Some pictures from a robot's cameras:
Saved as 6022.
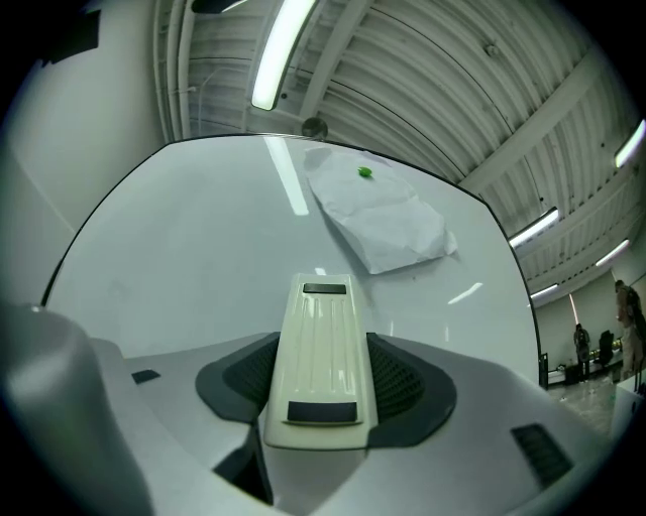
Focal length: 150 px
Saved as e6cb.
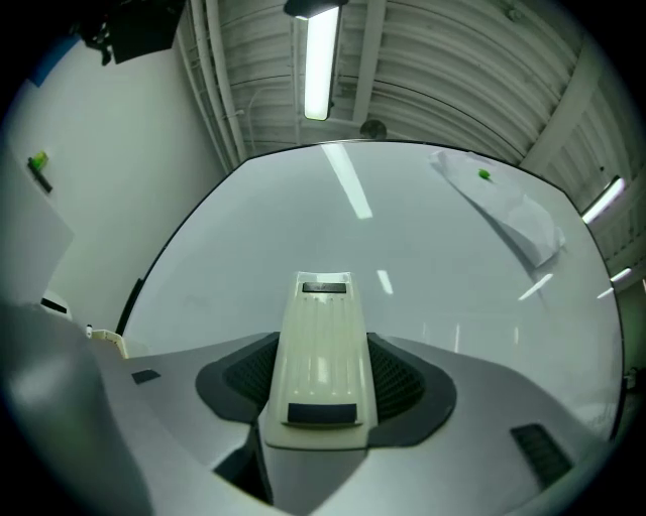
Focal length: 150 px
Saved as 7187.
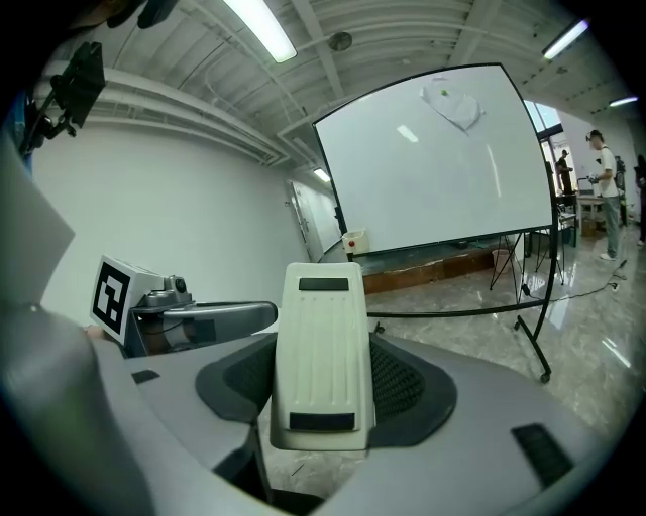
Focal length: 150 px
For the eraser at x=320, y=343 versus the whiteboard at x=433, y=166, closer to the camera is the eraser.
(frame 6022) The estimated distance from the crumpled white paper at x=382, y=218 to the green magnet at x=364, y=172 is 12.6 centimetres.
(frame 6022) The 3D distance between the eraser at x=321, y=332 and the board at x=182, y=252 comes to 18.6 centimetres.
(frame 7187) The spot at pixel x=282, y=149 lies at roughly 217.2 centimetres from the camera.
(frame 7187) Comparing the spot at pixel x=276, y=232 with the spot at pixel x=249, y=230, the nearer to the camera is the spot at pixel x=249, y=230.
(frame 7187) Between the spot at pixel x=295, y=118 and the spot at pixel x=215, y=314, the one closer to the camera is the spot at pixel x=215, y=314.
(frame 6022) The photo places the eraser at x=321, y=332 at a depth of 9.7 centimetres.
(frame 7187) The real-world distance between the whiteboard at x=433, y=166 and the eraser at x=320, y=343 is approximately 86.7 centimetres.
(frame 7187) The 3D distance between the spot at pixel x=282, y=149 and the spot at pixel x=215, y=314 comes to 282.8 centimetres.
